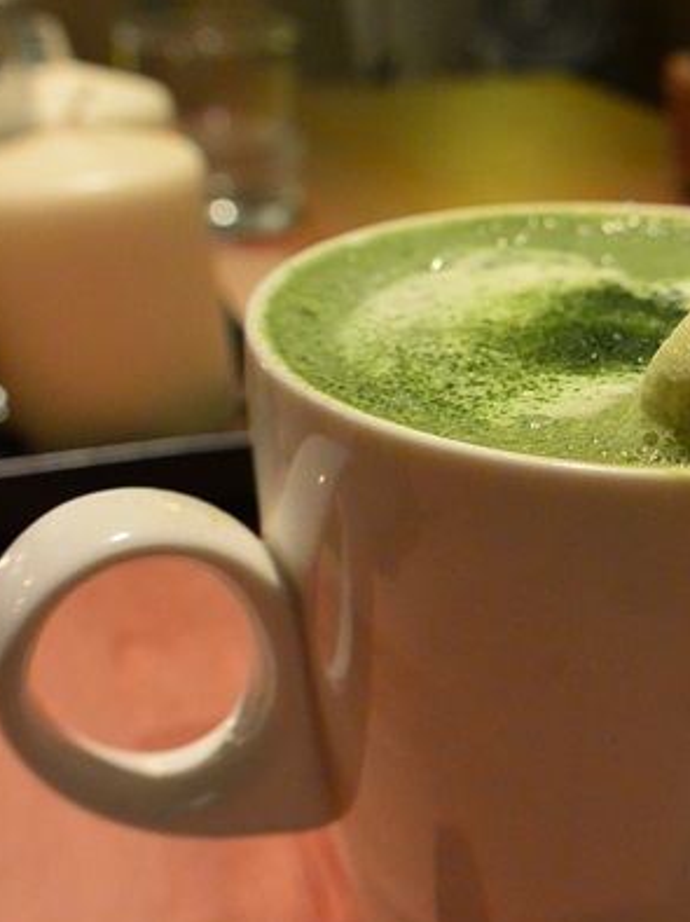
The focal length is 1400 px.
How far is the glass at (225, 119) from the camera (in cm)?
60.3
